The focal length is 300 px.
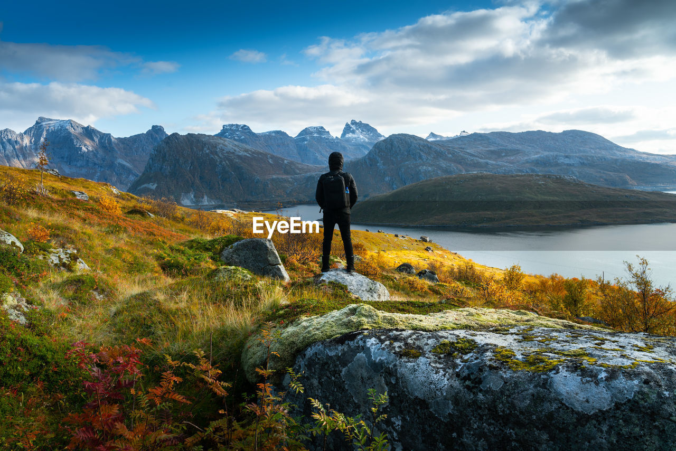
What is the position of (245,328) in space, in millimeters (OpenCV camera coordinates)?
(-1270, 1408, 4117)

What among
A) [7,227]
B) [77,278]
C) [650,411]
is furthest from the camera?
[7,227]

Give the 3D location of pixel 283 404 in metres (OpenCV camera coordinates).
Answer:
(-0.42, 1.37, 2.29)

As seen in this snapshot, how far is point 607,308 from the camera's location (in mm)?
19531

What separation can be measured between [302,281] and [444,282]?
14.4 meters

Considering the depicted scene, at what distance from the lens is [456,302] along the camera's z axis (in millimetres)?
6656

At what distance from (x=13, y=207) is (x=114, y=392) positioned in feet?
48.7

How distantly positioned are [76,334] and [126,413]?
275 centimetres

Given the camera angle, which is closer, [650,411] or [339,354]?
[650,411]

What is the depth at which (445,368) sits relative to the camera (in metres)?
2.39

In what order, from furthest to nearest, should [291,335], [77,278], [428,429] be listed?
[77,278], [291,335], [428,429]

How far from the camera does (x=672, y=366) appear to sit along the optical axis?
181cm

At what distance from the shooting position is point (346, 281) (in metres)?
7.50

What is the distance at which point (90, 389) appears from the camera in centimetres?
222

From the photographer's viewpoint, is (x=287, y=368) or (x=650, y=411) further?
(x=287, y=368)

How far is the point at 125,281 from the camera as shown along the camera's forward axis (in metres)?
8.38

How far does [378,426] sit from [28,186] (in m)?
28.4

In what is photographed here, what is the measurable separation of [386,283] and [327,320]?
784 cm

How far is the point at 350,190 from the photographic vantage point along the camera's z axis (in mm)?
9656

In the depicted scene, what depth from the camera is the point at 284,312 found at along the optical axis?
444 centimetres

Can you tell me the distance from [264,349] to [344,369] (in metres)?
1.02

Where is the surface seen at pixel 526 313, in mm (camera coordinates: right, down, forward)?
(2789, 1299, 4438)

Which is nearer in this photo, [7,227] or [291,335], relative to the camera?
[291,335]
